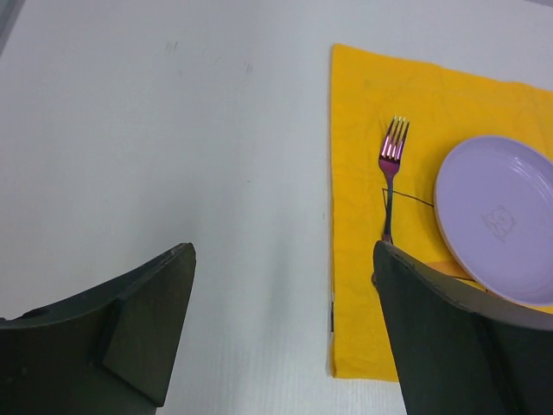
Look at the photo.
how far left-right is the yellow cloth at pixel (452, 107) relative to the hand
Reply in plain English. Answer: 22.1 cm to the right or so.
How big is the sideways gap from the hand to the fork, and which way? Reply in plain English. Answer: Around 13.3 cm to the right.
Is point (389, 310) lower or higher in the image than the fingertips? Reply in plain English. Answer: Point (389, 310) is lower in the image.
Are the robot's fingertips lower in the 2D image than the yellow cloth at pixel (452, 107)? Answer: Yes.
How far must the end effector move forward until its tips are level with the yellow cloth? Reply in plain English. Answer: About 30.4 cm, forward only.
